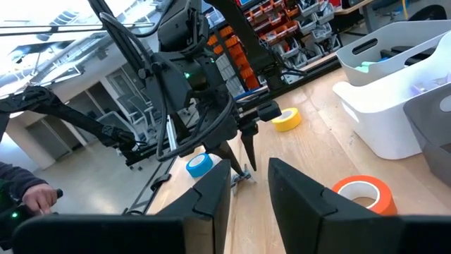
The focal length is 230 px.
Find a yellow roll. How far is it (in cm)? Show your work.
Location: (287, 121)
Endpoints: (275, 126), (299, 113)
Span in the image = sqrt((299 - 275)**2 + (126 - 113)**2) = 27 px
Actual span ~ 5.9 cm
Depth = focal length * actual span / span in the image = 230 * 5.9 / 27 = 50.3 cm
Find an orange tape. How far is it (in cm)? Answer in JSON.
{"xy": [359, 186], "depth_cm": 26.1}
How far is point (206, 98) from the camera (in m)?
0.348
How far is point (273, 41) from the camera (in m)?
2.204
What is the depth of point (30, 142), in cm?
417.6
